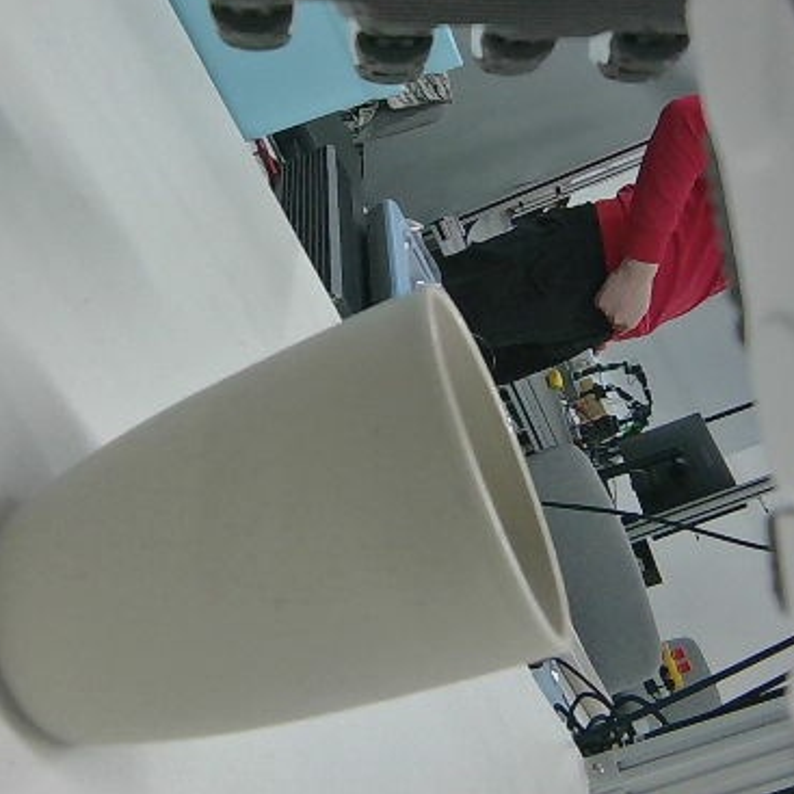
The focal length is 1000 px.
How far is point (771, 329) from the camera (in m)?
0.082
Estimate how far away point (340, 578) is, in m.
0.158
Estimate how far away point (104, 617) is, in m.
0.172
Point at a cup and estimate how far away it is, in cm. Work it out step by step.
Location: (284, 548)
Edge pixels: (202, 392), (311, 716)
Size in pixels = sqrt((311 - 202)^2 + (716 - 392)^2) = 342 px
Physical size ≈ 6.0 cm
Depth = focal length * physical size / size in pixels = 1000 * 6.0 / 342 = 17.5 cm
